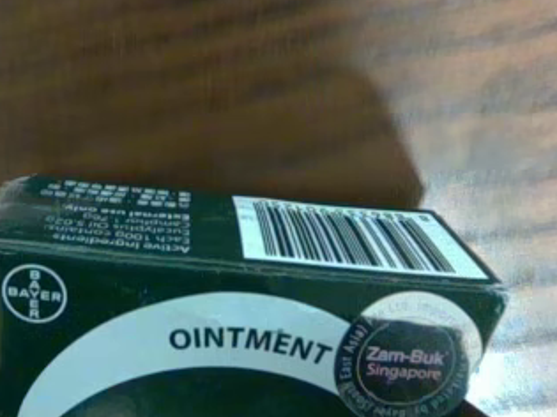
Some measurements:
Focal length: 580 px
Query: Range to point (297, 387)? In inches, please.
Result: ~2.7 inches
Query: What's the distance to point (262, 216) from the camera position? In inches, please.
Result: ~3.1 inches
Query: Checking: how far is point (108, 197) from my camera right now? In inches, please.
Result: ~3.0 inches
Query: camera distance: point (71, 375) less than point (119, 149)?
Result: Yes
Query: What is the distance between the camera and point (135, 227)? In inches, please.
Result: ~2.7 inches
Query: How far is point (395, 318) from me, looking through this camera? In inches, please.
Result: ~2.7 inches
